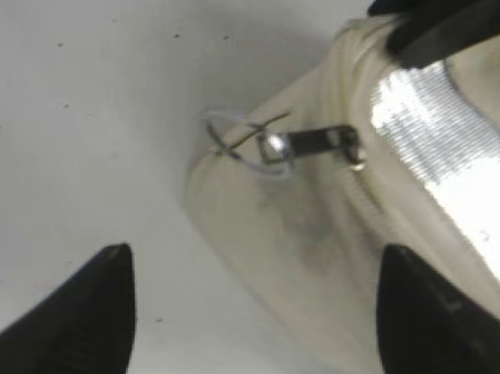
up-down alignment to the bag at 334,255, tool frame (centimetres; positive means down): 3
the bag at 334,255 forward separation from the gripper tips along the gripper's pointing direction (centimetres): 7
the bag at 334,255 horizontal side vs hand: right
